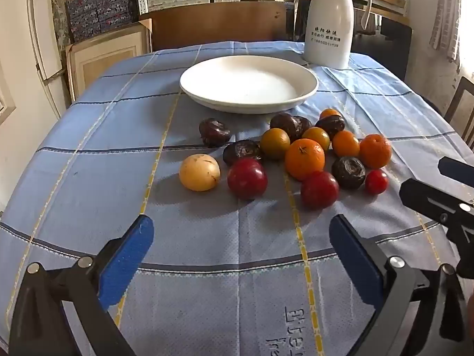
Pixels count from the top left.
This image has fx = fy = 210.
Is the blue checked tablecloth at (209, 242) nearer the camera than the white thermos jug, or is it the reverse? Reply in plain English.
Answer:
It looks like the blue checked tablecloth is nearer.
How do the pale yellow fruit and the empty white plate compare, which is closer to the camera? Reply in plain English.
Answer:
The pale yellow fruit, I think.
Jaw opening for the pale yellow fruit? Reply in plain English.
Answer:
Just about 44 mm.
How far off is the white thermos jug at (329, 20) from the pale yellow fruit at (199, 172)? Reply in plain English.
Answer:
524 mm
